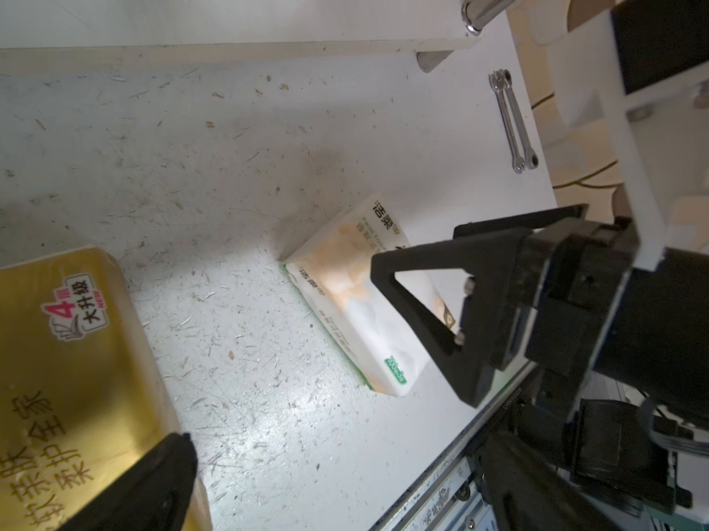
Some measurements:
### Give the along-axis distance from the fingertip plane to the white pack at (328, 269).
Approx. 14.4 centimeters.

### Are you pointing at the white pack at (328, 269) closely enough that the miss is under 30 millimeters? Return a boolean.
True

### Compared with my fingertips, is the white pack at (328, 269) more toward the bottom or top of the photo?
Top.

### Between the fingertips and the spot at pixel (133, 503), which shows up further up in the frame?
The fingertips.

